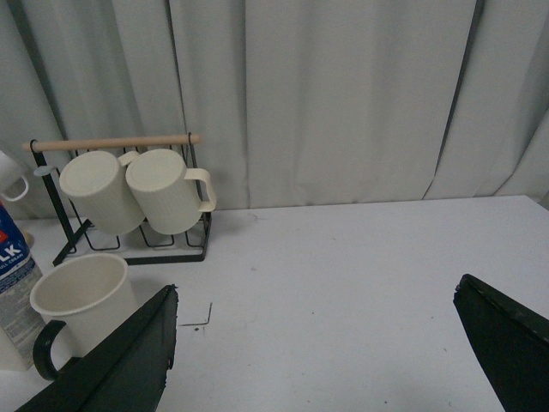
Distance of the spot at (382,225) from the lens? I need it in centimetres.
It's roughly 60.0 cm from the lens.

At what distance from the camera does the spot at (476,43) appear? I need it in centimetres.
49.2 cm.

Does the spot at (17,210) fall at a range of less than 30 cm from the camera?
no

What is the true 3D distance from the spot at (299,21) to the spot at (199,178)? I need it in centimetres.
About 25.5 cm.

Depth reading at the spot at (299,21)? I need it in centimetres.
46.6 cm, roughly.

Please tell me the depth of the spot at (91,196) as seen from the camera. I need it in centimetres.
That's 41.1 cm.

Work out how far the spot at (382,225) is from the spot at (91,196). I need it in centimetres.
Around 45.4 cm, point to point.

what is distance between the spot at (22,65) and the spot at (476,43)
I need it in centimetres.
roughly 64.6 cm

